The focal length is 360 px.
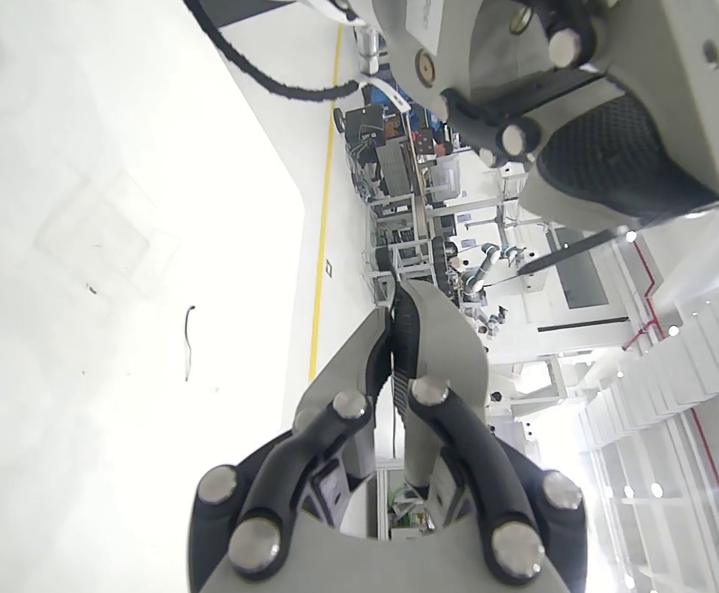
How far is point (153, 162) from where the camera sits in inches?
17.44

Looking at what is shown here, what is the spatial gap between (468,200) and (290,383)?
4463 millimetres

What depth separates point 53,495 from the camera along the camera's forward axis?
281 millimetres

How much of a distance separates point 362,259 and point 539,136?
4.12 m

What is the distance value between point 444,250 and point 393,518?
2696 mm

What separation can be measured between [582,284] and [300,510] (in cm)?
693.9

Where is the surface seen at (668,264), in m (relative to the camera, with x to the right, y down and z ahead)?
(4.456, -0.460, 4.740)

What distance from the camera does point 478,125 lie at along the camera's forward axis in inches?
4.08

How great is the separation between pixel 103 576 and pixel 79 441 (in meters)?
0.12

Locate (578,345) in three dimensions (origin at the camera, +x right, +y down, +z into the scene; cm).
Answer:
(367.6, 80.7, 561.0)

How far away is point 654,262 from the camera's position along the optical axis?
5.05 meters

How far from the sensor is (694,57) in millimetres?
61

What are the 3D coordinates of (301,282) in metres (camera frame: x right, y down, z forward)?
(-0.367, -0.098, 2.506)

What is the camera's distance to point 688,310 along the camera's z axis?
439.0 centimetres

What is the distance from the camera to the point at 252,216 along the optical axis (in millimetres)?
658

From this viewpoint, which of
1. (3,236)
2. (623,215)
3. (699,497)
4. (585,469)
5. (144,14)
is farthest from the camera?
(585,469)

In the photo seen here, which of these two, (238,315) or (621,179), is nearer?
(621,179)

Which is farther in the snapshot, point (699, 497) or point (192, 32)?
point (699, 497)

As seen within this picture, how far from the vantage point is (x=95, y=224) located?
0.36 m

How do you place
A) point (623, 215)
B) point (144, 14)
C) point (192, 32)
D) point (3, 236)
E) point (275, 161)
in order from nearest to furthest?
point (623, 215), point (3, 236), point (144, 14), point (192, 32), point (275, 161)

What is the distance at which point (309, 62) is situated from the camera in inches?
132.69

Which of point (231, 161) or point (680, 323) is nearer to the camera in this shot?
point (231, 161)

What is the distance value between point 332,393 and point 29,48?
1.420 ft
